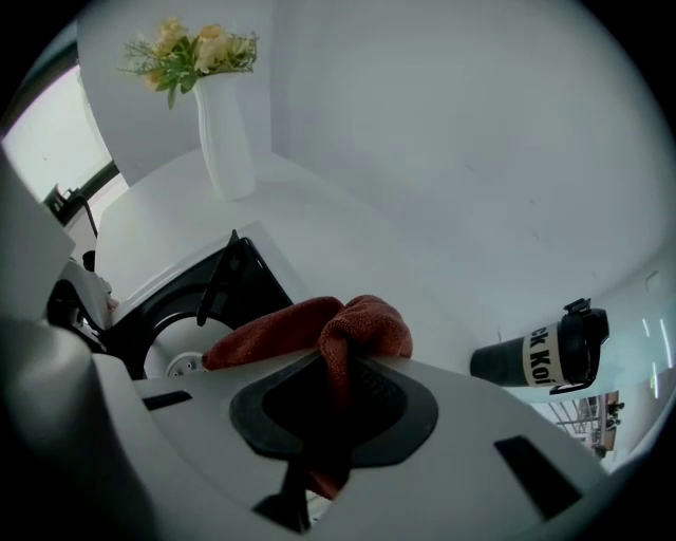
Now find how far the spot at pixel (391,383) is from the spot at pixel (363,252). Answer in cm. 25.1 centimetres
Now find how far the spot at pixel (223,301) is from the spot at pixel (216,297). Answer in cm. 0.8 centimetres
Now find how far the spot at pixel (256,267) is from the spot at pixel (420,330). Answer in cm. 25.1 centimetres
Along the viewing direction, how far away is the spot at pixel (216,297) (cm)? 11.8 centimetres
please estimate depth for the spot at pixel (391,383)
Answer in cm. 6.5 centimetres
